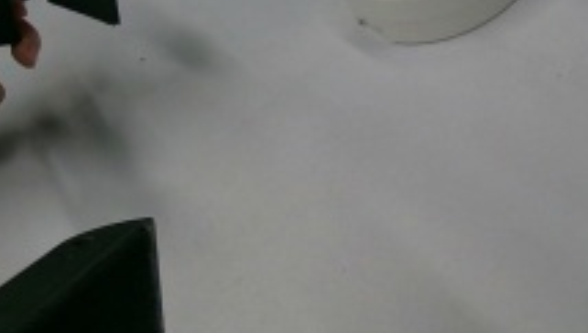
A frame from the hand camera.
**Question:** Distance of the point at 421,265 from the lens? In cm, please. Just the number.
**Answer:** 22.1

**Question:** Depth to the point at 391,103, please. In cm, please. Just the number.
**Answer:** 28.3

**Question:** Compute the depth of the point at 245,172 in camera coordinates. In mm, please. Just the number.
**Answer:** 297

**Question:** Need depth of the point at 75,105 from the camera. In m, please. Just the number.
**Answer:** 0.406

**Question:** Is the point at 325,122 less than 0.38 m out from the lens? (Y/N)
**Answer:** Y

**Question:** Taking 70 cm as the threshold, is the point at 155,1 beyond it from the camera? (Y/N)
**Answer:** N

